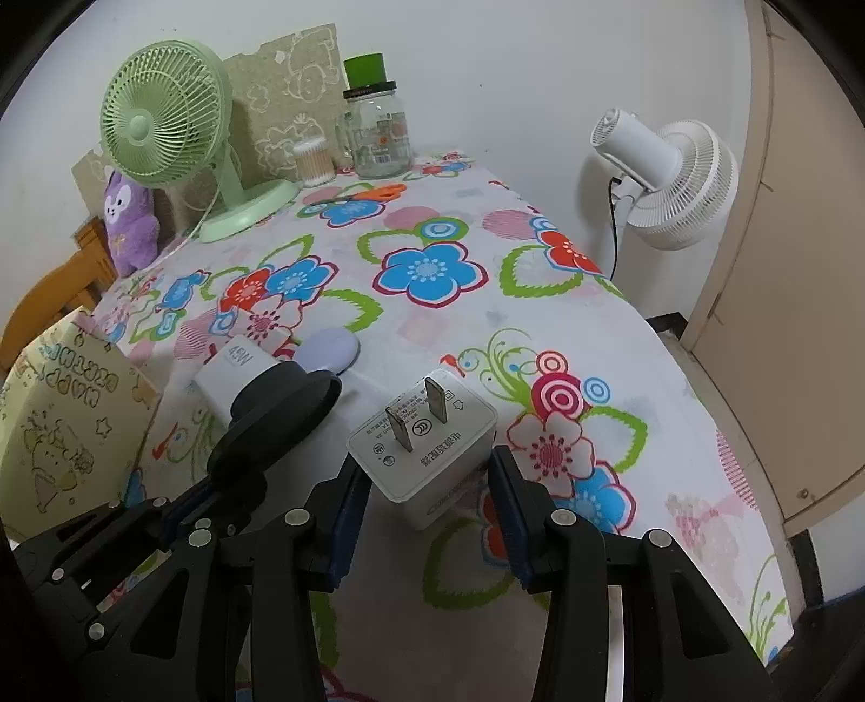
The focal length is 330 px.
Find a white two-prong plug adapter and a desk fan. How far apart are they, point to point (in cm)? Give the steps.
White two-prong plug adapter: pixel (427, 444), depth: about 8.8 cm
Desk fan: pixel (680, 181), depth: about 36.7 cm
Offset across the image: about 53.3 cm
Depth offset = 36.7 - 8.8 = 27.9 cm
Total distance = sqrt(offset across the image^2 + depth offset^2) = sqrt(53.3^2 + 27.9^2) = 60.2 cm
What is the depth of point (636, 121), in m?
0.350
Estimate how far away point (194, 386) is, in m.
0.193
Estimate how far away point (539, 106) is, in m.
0.450
